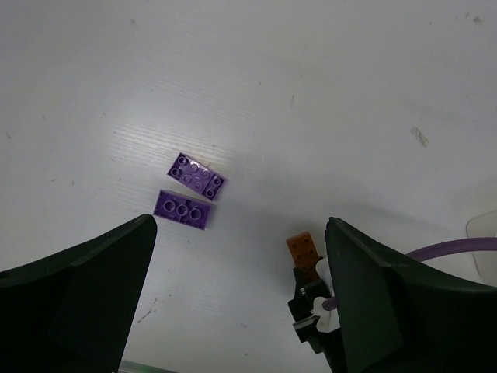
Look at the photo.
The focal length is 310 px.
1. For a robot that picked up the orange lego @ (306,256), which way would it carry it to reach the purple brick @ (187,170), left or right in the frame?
left
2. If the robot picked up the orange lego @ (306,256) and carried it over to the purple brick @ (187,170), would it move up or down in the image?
up
